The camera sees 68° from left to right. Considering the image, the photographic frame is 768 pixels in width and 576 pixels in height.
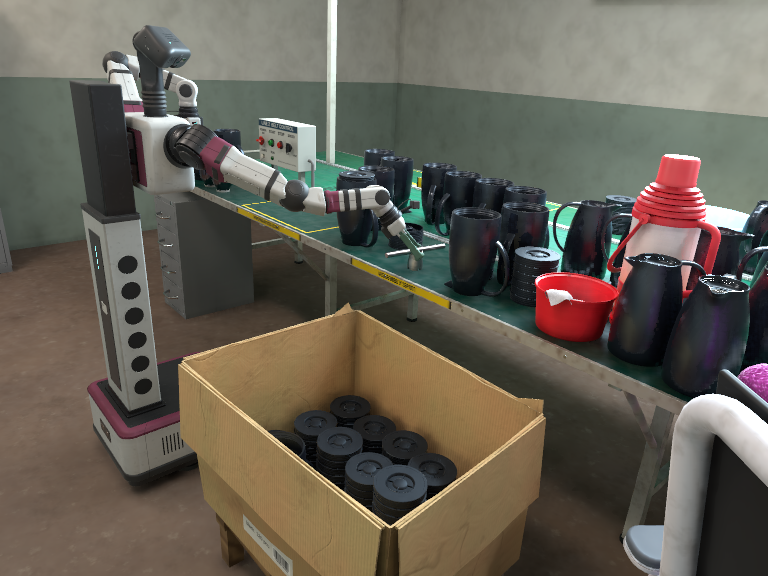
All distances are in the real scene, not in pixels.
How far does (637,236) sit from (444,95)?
4.151 metres

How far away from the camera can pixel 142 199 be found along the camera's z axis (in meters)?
4.310

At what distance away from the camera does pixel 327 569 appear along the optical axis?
1.037 metres

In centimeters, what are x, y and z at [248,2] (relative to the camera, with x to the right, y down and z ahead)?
(-103.8, -218.8, 437.7)

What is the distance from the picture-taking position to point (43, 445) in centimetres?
200.3

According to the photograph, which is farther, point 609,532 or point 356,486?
point 609,532

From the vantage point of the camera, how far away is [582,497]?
1.886 metres

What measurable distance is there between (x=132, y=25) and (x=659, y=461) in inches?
161.06

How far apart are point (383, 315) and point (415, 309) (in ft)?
0.624

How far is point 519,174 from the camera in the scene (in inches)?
185.98

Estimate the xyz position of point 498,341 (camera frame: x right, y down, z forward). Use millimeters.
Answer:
(585, 273, 2920)

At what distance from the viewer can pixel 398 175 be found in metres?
2.263

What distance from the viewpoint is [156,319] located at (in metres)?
2.971

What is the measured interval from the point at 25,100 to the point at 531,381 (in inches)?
138.77

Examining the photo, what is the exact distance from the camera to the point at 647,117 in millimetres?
3854

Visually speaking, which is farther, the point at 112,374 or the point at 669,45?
the point at 669,45

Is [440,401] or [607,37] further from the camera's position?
[607,37]

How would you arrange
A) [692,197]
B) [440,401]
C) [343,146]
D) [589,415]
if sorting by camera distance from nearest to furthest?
[692,197]
[440,401]
[589,415]
[343,146]

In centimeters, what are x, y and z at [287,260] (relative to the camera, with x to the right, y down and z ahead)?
(-66.1, -18.8, 391.4)

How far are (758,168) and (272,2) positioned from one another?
3.644 metres

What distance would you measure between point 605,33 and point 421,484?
3.765m

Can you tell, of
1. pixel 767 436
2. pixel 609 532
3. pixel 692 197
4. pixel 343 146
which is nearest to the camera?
pixel 767 436

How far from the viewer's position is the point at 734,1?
334.6cm
